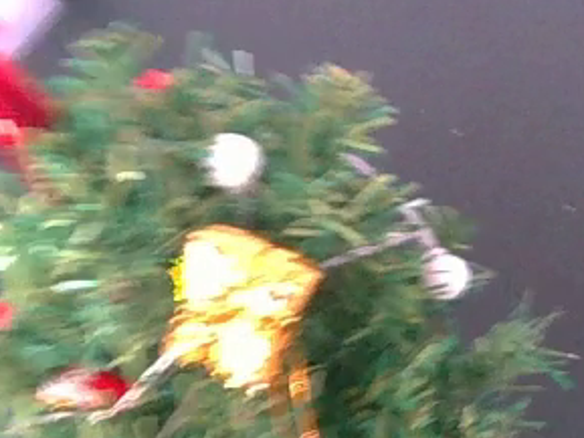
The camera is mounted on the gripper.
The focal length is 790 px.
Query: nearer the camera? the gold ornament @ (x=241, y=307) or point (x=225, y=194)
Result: the gold ornament @ (x=241, y=307)
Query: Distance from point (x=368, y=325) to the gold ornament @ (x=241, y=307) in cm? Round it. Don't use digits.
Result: five centimetres
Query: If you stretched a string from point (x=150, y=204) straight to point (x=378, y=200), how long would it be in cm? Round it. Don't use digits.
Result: seven centimetres
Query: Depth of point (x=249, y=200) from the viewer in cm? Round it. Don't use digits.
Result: twenty-three centimetres
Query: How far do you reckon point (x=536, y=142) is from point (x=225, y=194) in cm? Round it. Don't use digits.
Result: thirty-five centimetres
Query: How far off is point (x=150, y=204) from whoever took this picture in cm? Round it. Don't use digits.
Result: twenty centimetres
